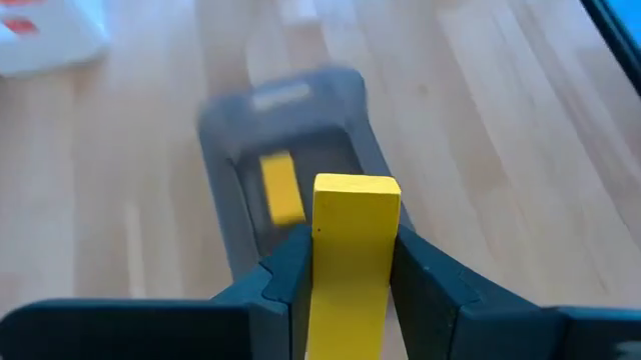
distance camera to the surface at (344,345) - 12 cm
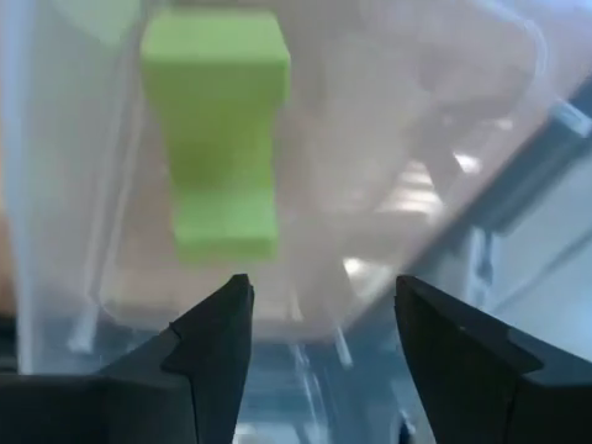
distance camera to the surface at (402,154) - 16 cm
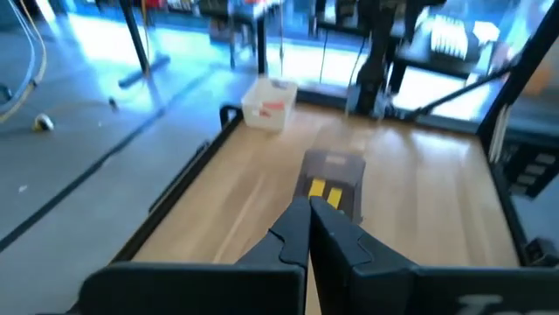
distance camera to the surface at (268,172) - 74 cm
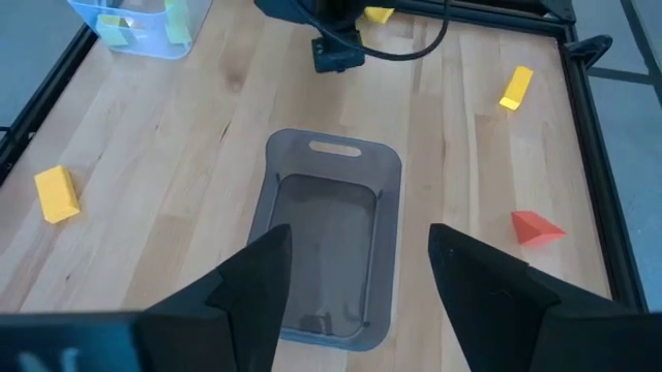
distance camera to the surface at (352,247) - 38 cm
